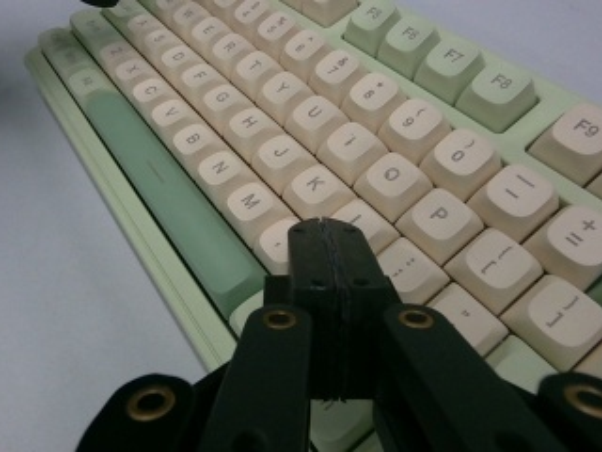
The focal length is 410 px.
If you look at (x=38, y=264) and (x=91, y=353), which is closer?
(x=91, y=353)

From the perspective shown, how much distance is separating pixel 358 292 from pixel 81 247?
13.9 cm

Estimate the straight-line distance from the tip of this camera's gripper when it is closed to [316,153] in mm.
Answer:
42

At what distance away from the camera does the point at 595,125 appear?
0.380 ft

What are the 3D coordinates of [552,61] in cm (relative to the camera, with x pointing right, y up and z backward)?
(11.1, 7.3, -18.3)

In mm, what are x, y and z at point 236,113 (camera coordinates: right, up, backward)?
(-24, 42, -153)

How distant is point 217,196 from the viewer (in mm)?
135

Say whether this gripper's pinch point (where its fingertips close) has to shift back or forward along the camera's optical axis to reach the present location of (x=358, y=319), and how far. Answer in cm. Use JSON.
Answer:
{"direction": "back", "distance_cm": 4.3}

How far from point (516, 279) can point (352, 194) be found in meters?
0.050

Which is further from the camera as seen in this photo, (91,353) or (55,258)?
(55,258)

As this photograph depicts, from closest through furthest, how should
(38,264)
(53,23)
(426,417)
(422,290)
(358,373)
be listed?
(426,417)
(358,373)
(422,290)
(38,264)
(53,23)

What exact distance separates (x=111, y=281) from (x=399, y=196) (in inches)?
4.39

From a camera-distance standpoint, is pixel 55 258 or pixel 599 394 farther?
pixel 55 258

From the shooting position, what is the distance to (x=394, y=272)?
4.35 inches

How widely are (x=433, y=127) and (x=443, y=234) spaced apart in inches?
1.41

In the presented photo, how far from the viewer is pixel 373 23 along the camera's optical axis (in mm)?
155

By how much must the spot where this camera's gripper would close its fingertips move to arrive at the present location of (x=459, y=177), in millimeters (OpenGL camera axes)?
(41, 20, -7)

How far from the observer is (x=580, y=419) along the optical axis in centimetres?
4.9

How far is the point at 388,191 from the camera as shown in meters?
0.123

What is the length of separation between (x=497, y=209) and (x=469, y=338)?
0.120 feet

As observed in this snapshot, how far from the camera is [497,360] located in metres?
0.096

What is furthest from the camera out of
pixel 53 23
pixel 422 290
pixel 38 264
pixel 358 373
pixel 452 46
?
pixel 53 23

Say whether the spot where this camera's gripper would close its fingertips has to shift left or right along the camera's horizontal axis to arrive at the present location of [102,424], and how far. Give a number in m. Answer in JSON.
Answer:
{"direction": "left", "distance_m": 0.028}

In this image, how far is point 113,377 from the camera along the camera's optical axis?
0.444 ft

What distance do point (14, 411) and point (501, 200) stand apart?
16.8 centimetres

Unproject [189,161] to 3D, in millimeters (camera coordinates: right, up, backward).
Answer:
(-40, 23, -144)

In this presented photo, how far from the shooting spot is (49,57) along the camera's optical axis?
0.196 m
